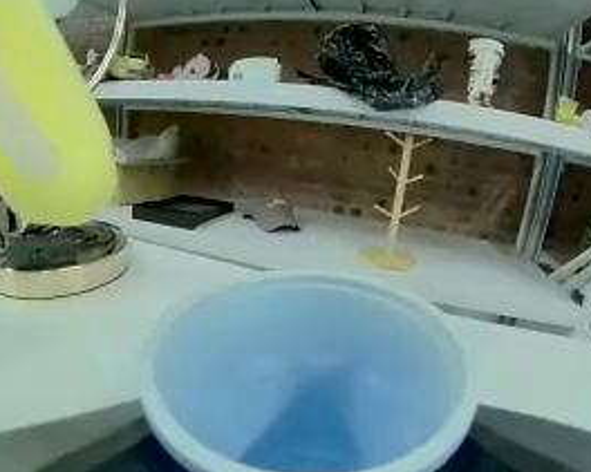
deeper of pixel (x=182, y=16) and pixel (x=482, y=271):
pixel (x=182, y=16)
deeper of pixel (x=54, y=5) and pixel (x=357, y=110):
pixel (x=357, y=110)
deeper of pixel (x=254, y=168) and pixel (x=460, y=52):
pixel (x=254, y=168)
distance between pixel (x=482, y=271) and pixel (x=460, y=52) (millimetres):
896
3D dist pixel (x=357, y=110) to pixel (x=182, y=16) (millimetres):
1222
